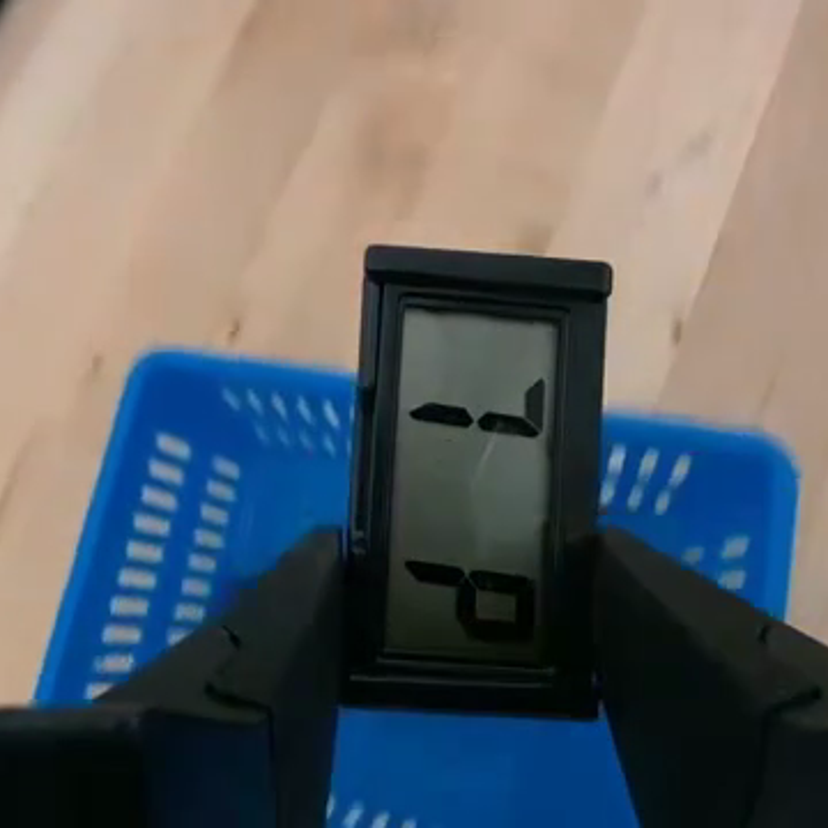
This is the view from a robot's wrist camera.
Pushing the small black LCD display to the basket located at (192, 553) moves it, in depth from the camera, farther
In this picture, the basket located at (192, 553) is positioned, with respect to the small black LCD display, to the left.
